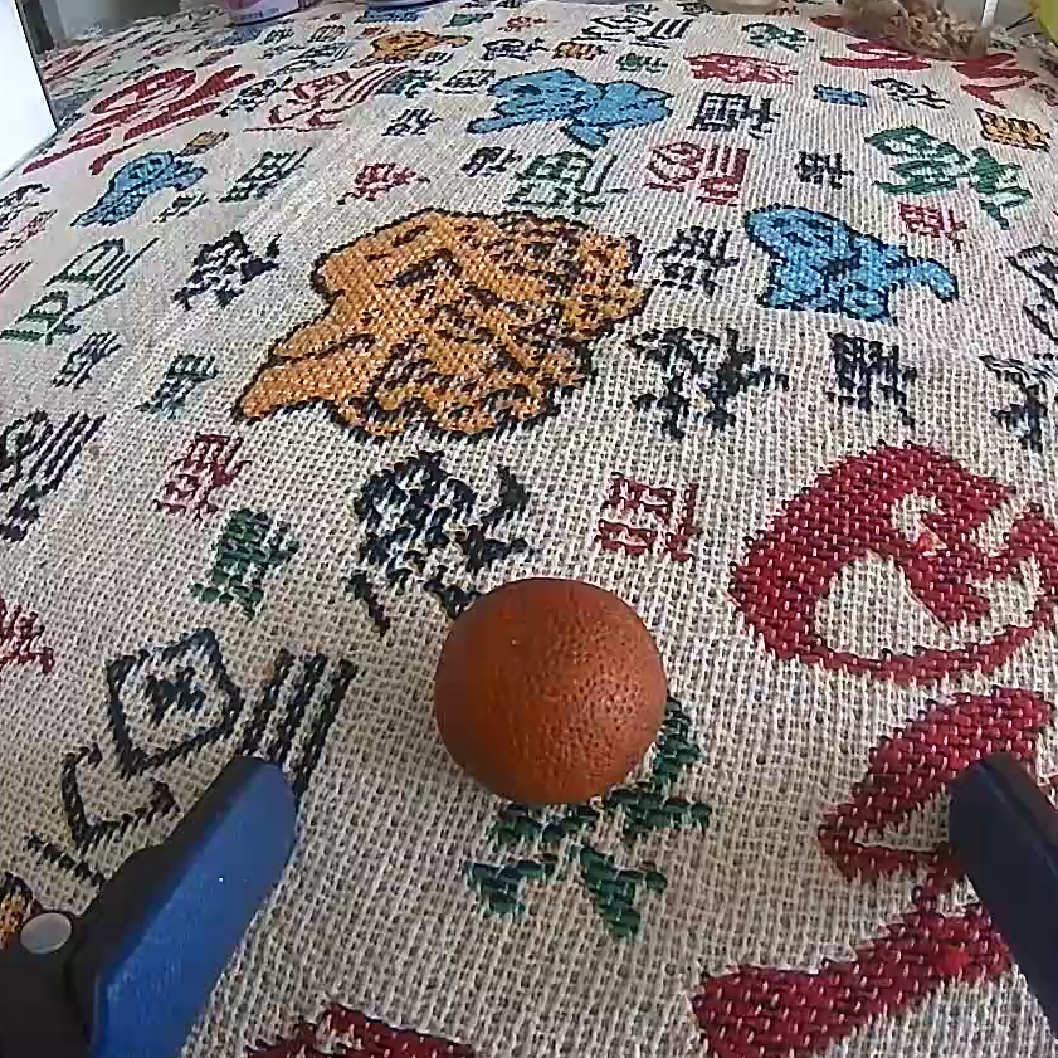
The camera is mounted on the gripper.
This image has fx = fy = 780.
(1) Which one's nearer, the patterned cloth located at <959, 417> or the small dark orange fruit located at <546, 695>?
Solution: the small dark orange fruit
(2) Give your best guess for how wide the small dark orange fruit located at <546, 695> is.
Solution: 31 mm
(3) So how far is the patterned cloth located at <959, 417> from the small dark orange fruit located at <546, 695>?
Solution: 108 mm
